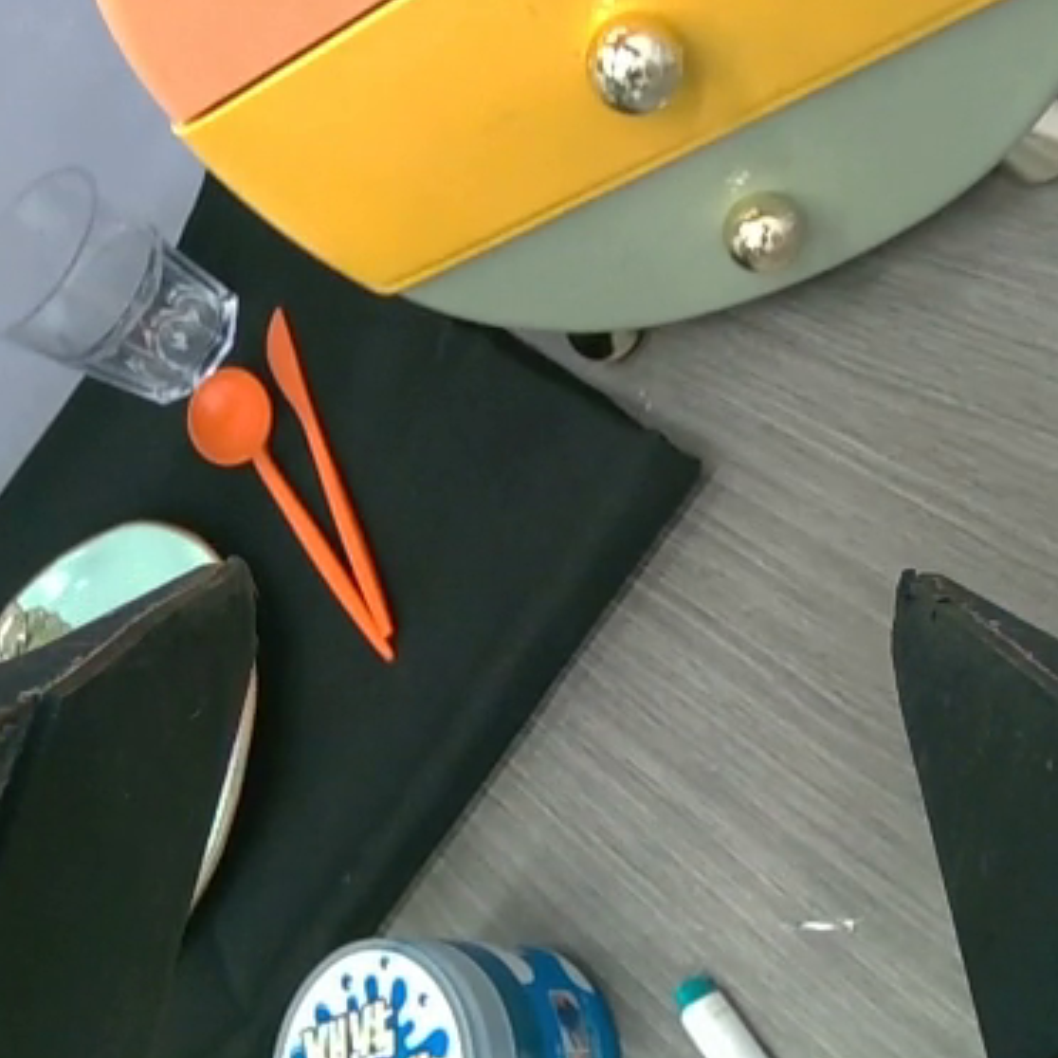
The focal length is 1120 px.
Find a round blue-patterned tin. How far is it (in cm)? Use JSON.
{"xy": [419, 1045], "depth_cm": 26.4}
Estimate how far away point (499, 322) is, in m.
0.34
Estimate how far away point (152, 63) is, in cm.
25.6
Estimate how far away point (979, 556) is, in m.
0.31
